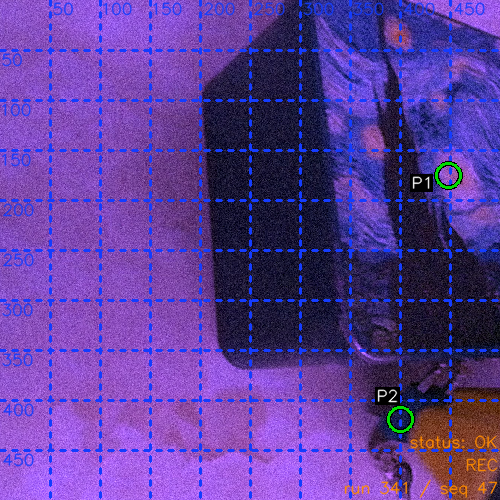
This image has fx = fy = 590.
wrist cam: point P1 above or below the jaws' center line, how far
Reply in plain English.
7 millimeters up in the wrist view.
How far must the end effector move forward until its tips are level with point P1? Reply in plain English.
Around 126 millimeters forward.
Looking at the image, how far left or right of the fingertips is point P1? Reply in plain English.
Close to 69 millimeters to the right.
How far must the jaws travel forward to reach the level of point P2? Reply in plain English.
116 millimeters from the fingertips.
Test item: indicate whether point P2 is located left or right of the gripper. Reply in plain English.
For point P2, it's right.
